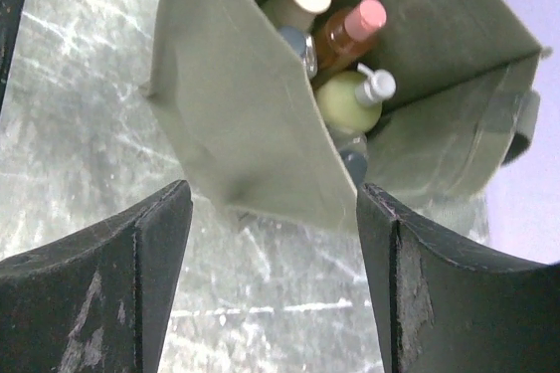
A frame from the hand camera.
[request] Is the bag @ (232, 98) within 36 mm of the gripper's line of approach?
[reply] No.
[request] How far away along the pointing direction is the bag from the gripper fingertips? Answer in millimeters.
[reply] 124 mm.
